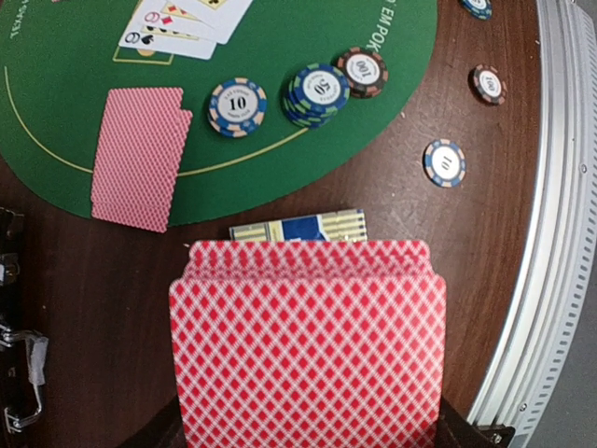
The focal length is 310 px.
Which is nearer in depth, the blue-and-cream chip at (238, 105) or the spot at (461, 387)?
blue-and-cream chip at (238, 105)
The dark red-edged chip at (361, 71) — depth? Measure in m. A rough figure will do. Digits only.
0.21
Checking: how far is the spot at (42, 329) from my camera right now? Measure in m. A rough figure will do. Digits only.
0.20
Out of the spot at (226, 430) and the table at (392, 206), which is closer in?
spot at (226, 430)
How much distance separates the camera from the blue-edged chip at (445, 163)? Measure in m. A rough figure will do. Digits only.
0.23
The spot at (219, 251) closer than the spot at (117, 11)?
yes
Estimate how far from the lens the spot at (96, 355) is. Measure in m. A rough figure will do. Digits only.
0.21
